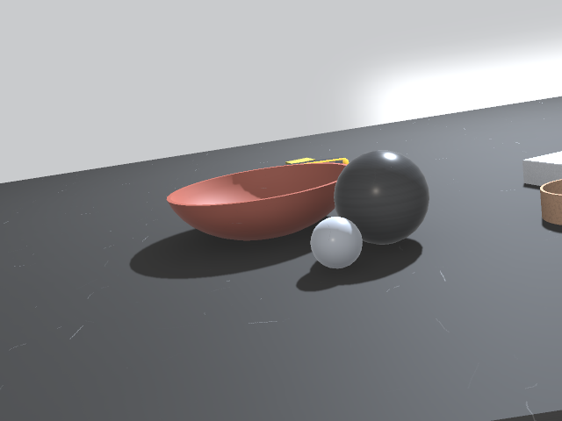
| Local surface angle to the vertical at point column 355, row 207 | 1 degree |
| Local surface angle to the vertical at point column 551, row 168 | 1 degree |
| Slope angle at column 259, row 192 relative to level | 48 degrees |
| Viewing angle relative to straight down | 78 degrees |
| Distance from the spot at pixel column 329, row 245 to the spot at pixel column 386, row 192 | 0.05 m |
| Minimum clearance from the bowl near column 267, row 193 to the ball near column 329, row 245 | 0.04 m |
